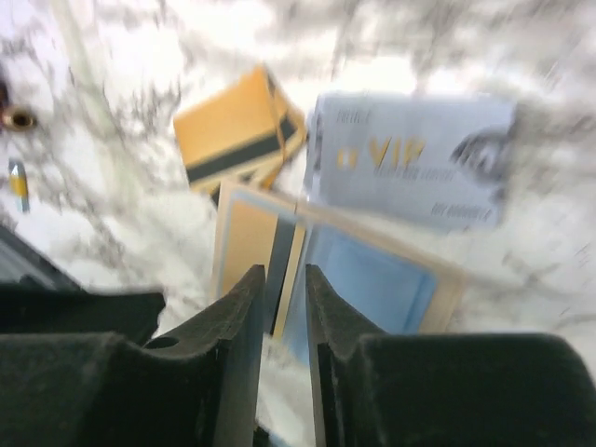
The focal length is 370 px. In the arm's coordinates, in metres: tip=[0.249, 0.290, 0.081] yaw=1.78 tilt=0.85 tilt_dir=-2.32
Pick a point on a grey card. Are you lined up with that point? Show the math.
Grey card: pixel (423, 160)
Where the gripper would land if lowered straight down: (352, 240)
Gap right in the picture ≈ 0.036 m
Gap up in the picture ≈ 0.044 m
Picture right, in the arm's axes = (cos(yaw), sin(yaw)) = (cos(1.78), sin(1.78)) = (-0.208, 0.978)
Picture up, in the arm's axes = (-sin(yaw), cos(yaw)) = (-0.978, -0.208)
Move = gap right * picture right + gap up * picture up = 0.036 * (-0.208, 0.978) + 0.044 * (-0.978, -0.208) = (-0.051, 0.026) m
Target = tip + move = (0.249, 0.290) + (-0.051, 0.026) = (0.198, 0.316) m
Length of the move = sqrt((-0.051)^2 + 0.026^2) = 0.057 m
Lined up (within 0.02 m)? 0.057 >= 0.02, so no
